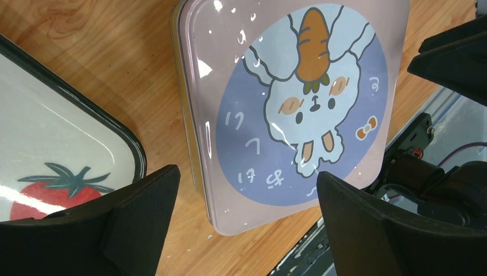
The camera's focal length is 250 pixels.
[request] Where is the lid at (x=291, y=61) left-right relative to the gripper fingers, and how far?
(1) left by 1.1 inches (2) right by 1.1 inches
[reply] 2
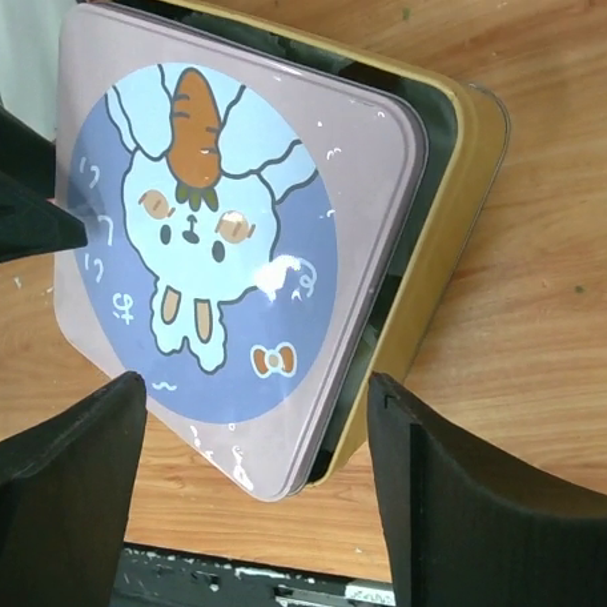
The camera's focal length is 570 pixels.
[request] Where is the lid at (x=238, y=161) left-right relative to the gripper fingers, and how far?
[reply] Left by 0.4 inches.
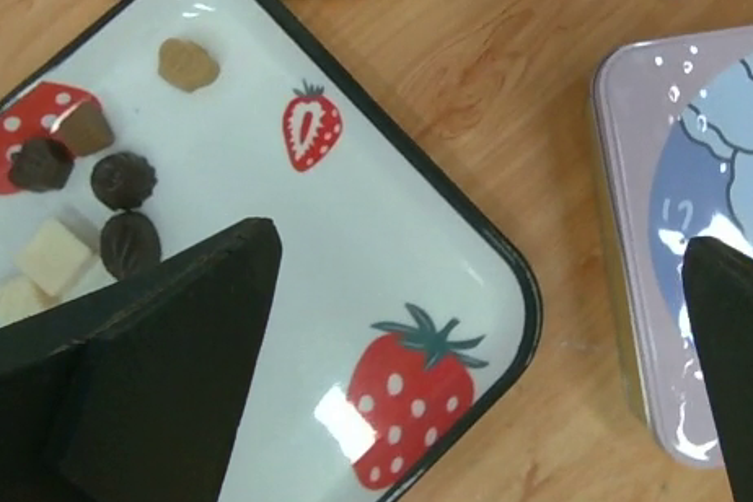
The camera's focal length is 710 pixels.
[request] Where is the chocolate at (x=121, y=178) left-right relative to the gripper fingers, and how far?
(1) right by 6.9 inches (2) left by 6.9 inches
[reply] 2
